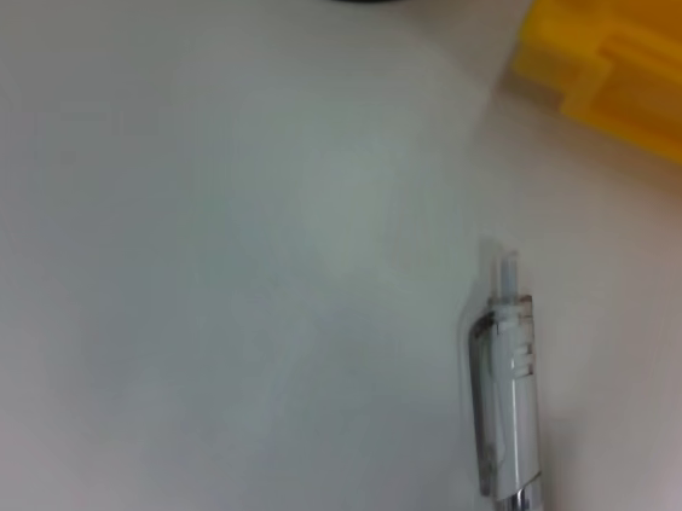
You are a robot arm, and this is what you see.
camera-to-point at [549, 356] distance - 18.6 cm.
the point at [582, 195] to the point at [230, 300] straight line - 9.5 cm.
distance from camera to the point at [432, 274] - 18.9 cm.
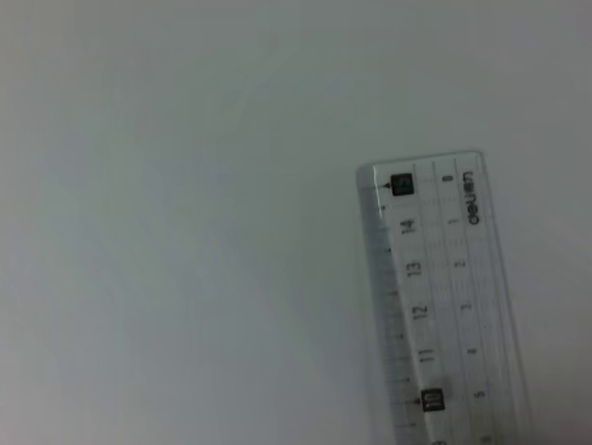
camera-to-point at [51, 201] distance - 19.0 cm.
the point at [59, 1] to the point at [533, 209] straight line - 12.2 cm.
distance from camera to the point at [360, 150] - 18.8 cm.
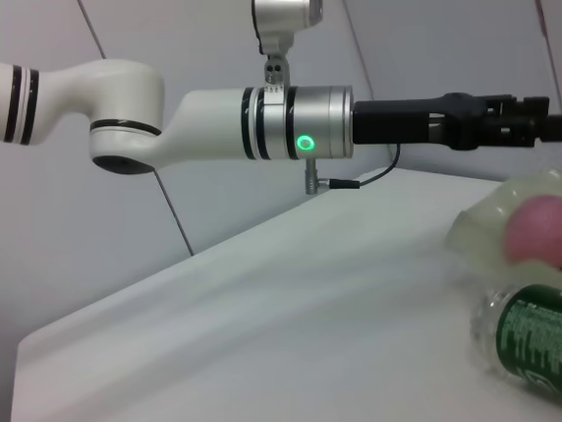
camera-to-point at [129, 187] distance - 83.9 cm.
the point at [201, 177] to the point at [155, 47] straight line - 19.0 cm.
distance from camera to the point at [488, 368] - 40.2 cm.
